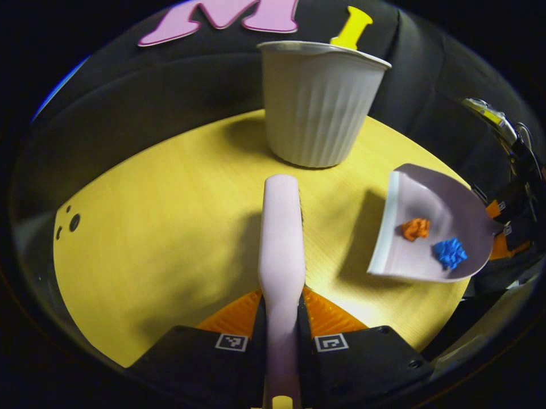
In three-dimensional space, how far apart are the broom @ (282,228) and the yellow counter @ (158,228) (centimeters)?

roughly 21.8 centimeters

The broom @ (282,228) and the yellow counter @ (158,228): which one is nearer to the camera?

the broom

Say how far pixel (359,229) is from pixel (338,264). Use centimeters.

roughly 7.3 centimeters

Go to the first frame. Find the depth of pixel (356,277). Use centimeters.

roughly 20.0 centimeters

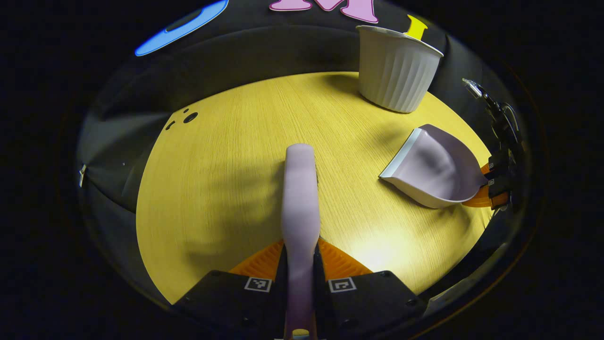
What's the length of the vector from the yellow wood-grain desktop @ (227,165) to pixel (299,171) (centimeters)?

roughly 16.7 centimeters

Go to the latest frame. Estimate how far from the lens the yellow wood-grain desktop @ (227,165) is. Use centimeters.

roughly 25.0 centimeters

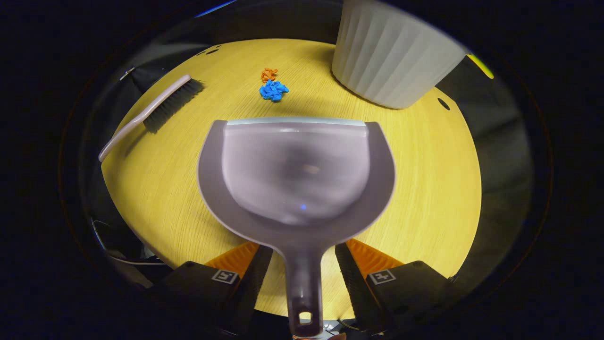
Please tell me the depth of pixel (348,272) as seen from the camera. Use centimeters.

roughly 8.8 centimeters

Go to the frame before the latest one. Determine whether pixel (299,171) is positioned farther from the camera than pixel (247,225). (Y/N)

N

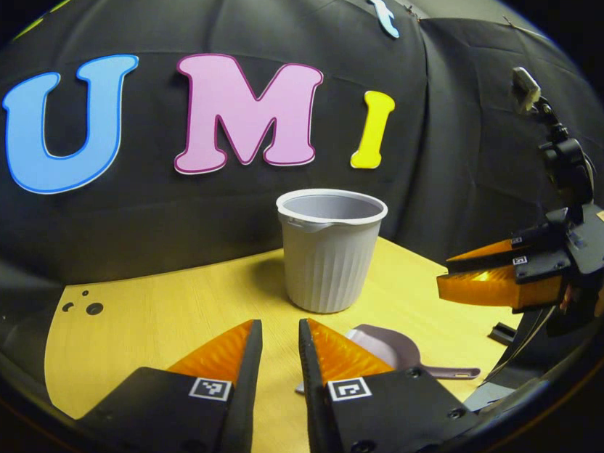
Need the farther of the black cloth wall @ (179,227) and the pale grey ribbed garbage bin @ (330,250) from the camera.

the black cloth wall

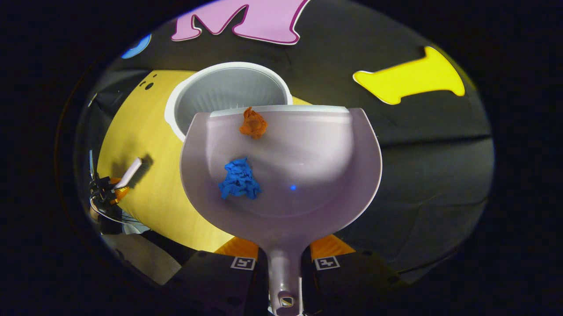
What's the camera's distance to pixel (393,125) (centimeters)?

roughly 39.5 centimeters

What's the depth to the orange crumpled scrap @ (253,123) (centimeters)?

roughly 15.0 centimeters

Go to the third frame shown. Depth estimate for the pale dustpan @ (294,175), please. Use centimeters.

roughly 15.7 centimeters

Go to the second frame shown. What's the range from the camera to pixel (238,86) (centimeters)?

roughly 43.1 centimeters

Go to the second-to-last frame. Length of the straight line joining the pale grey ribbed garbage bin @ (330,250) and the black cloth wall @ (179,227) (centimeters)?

roughly 38.6 centimeters

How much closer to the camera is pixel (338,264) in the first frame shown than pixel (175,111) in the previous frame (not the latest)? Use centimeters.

18.1 centimeters

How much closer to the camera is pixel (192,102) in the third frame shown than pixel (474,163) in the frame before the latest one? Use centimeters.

75.4 centimeters

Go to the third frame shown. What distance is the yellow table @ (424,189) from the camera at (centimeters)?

roughly 16.1 centimeters

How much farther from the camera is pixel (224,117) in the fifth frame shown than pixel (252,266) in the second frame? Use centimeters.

7.0 centimeters

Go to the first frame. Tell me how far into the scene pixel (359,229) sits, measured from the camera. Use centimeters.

roughly 24.8 centimeters

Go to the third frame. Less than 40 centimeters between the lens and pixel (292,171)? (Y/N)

Y

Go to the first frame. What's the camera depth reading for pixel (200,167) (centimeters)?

roughly 33.5 centimeters

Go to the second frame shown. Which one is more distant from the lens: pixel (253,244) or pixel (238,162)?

pixel (238,162)

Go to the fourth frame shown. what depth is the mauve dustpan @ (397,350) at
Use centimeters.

roughly 36.4 centimeters

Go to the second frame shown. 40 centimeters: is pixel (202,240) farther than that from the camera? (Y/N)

N

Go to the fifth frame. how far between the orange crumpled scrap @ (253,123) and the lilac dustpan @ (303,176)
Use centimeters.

roughly 8.7 centimeters

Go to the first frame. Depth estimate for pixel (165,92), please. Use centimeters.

roughly 29.1 centimeters

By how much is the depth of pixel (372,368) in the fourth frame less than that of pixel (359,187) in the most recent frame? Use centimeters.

3.5 centimeters

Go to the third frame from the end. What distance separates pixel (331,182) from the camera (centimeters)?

roughly 15.7 centimeters

